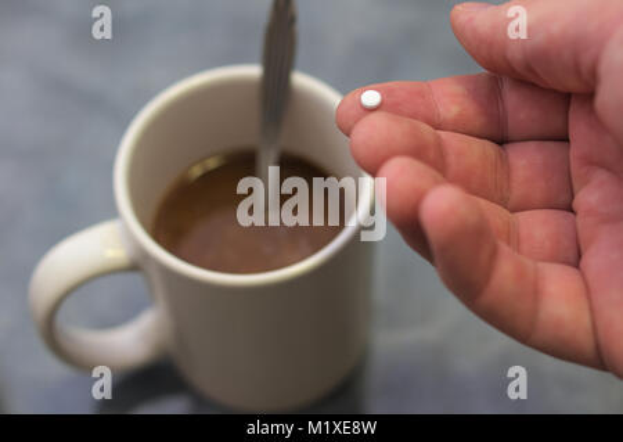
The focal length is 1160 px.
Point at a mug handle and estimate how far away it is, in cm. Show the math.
Position in the image: (76, 273)
Endpoints: (62, 240), (122, 369)
Size in the image = sqrt((122 - 62)^2 + (369 - 240)^2) = 142 px
Actual size ≈ 4.6 cm
Depth = focal length * actual size / size in the image = 1160 * 4.6 / 142 = 37.6 cm
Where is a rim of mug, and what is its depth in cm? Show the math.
Position in the image: (172, 258)
Endpoints: (130, 125), (335, 252)
Size in the image = sqrt((335 - 130)^2 + (252 - 125)^2) = 241 px
Actual size ≈ 7.6 cm
Depth = focal length * actual size / size in the image = 1160 * 7.6 / 241 = 36.6 cm
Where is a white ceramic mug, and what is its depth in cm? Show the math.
Position in the image: (216, 306)
Endpoints: (191, 76), (241, 406)
Size in the image = sqrt((241 - 191)^2 + (406 - 76)^2) = 334 px
Actual size ≈ 11.0 cm
Depth = focal length * actual size / size in the image = 1160 * 11.0 / 334 = 38.2 cm
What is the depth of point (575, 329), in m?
0.33
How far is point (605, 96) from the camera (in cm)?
33.0
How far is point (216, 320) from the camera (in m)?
0.36
